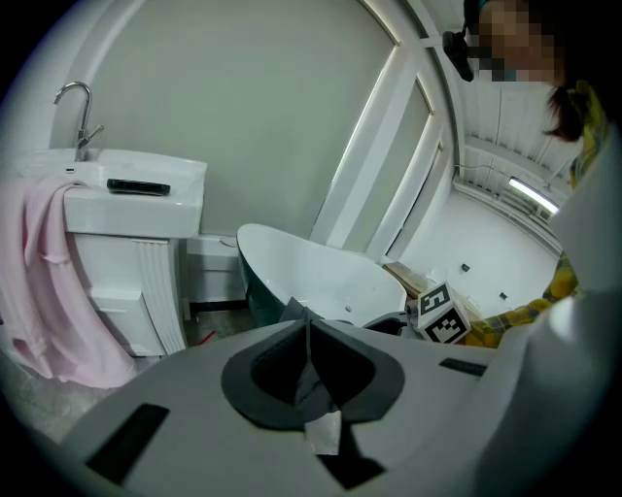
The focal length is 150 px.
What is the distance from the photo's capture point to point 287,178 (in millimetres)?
829

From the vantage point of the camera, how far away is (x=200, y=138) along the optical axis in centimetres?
48.4

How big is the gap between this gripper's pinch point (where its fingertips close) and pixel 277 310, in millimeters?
169

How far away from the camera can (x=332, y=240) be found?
3.516 feet

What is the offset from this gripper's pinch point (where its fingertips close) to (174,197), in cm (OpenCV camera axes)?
(-17.0, -11.7, 3.0)

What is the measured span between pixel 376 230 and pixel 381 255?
0.316 meters

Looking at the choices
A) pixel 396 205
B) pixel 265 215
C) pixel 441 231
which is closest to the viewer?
pixel 265 215

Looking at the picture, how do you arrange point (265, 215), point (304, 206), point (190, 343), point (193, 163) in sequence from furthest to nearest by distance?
point (304, 206) > point (265, 215) > point (190, 343) > point (193, 163)

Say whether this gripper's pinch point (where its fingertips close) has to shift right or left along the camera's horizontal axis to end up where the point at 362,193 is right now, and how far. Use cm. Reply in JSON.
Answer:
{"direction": "right", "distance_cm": 39.3}

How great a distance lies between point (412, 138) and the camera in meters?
1.179

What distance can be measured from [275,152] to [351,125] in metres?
0.612

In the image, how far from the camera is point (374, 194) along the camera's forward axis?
1.313 metres

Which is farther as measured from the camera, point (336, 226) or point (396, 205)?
point (396, 205)

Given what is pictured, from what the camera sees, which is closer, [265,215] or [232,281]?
[232,281]

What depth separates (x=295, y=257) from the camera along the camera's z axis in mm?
865

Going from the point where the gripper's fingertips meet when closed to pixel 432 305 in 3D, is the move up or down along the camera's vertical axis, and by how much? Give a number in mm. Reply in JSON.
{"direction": "down", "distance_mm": 32}

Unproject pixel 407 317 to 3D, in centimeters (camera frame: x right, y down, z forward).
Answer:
(18.4, 12.5, 22.1)

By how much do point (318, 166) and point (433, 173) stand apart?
228.9cm

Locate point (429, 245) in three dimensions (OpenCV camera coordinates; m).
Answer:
(2.801, -0.093, 2.777)

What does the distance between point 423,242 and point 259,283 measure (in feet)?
12.196

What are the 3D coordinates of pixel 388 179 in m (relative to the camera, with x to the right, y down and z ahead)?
(0.839, -0.718, 1.303)

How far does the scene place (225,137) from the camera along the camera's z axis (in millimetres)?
544

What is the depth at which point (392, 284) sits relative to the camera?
1.070 meters

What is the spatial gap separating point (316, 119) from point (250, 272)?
941mm

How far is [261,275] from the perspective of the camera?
27.4 cm

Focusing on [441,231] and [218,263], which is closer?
[218,263]

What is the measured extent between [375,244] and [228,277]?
1629 millimetres
